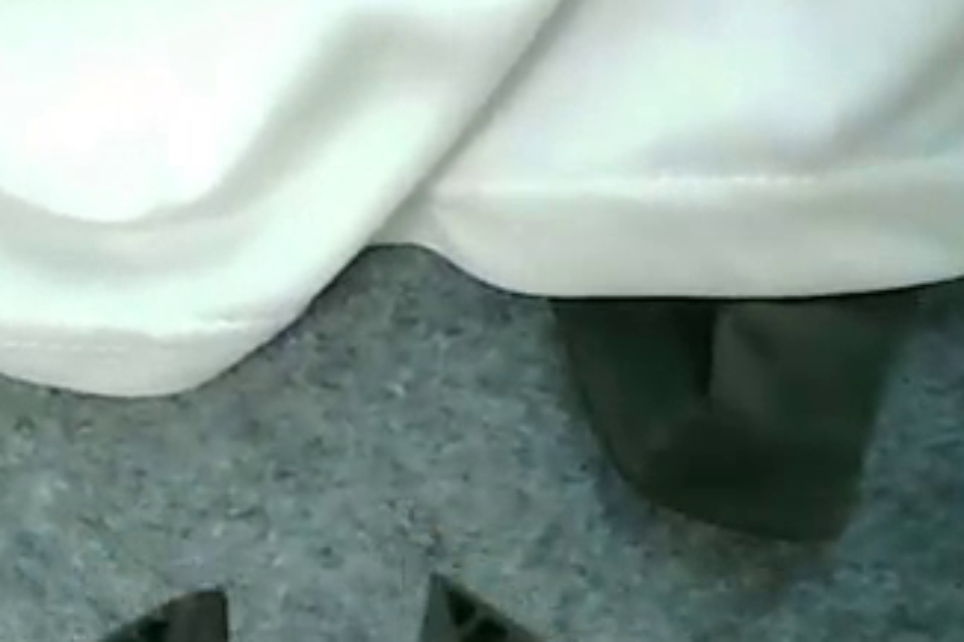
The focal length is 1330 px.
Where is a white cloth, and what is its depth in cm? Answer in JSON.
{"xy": [170, 1], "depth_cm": 17.1}
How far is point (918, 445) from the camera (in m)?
0.20
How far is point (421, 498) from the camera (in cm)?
20.7
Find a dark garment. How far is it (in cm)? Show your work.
Position in the image: (728, 403)
Edges: (736, 301), (742, 532)
Size in pixels = sqrt((742 - 736)^2 + (532 - 301)^2) = 231 px
True size: about 3.4 cm
Depth = focal length * true size / size in pixels = 1330 * 3.4 / 231 = 19.6 cm
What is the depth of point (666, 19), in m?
0.17
